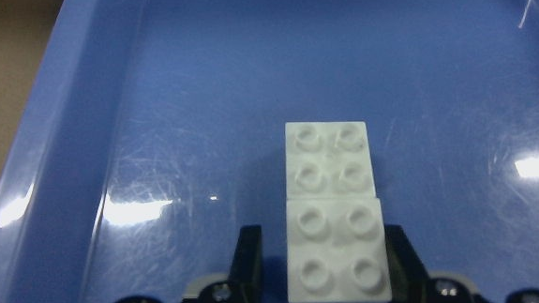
For the fingers to line up with the block located at (327, 154), the hand should shift 0.1 inches right.
The block located at (327, 154) has a depth from the camera of 6.5 inches.
